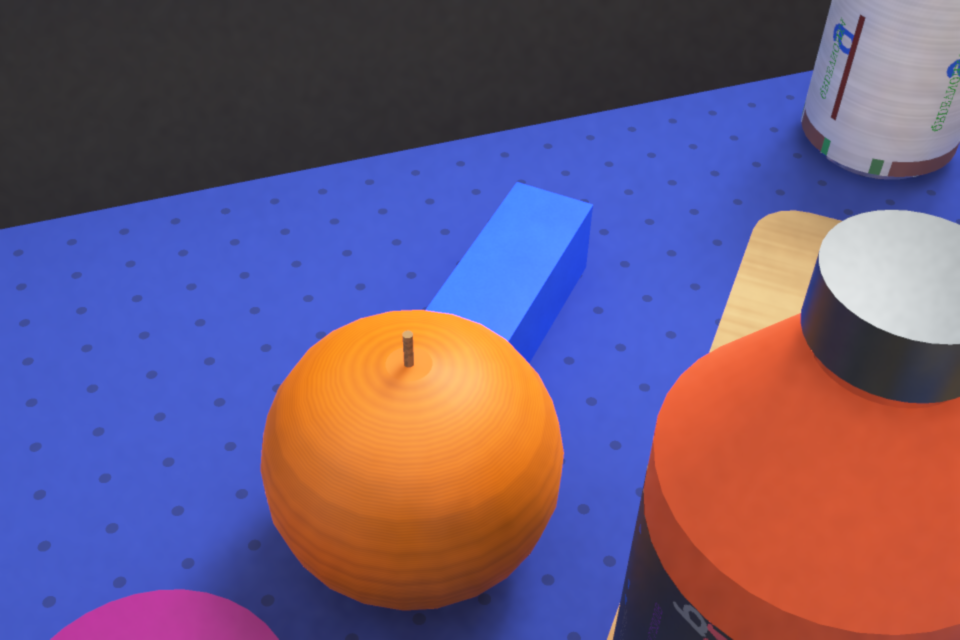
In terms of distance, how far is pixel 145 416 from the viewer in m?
0.349

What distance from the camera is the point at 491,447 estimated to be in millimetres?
261

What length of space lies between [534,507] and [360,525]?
0.043 meters

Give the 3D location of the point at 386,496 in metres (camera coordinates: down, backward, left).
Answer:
(0.041, -0.255, 0.021)

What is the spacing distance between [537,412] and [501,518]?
2.8 cm

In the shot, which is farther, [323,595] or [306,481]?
[323,595]

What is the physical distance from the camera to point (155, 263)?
15.70 inches

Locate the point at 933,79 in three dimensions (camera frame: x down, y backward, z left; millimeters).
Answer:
(-87, -400, -163)

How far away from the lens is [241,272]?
0.396 metres

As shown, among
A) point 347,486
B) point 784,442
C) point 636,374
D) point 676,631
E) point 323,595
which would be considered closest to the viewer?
point 784,442

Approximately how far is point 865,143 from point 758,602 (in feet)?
0.935

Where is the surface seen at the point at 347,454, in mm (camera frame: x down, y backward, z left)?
(31, -257, 31)

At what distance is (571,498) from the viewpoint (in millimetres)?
329

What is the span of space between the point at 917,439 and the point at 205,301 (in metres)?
0.269

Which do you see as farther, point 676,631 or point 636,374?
point 636,374

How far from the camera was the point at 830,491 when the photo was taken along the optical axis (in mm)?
176

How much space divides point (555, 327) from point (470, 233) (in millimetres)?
57

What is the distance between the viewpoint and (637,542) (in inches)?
8.72

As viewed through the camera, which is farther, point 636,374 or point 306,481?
point 636,374

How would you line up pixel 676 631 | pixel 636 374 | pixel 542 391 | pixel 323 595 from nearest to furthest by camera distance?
pixel 676 631
pixel 542 391
pixel 323 595
pixel 636 374

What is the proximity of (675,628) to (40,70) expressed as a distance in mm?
422

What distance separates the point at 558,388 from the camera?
36.0cm

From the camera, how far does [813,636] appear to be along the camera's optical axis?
0.599 ft
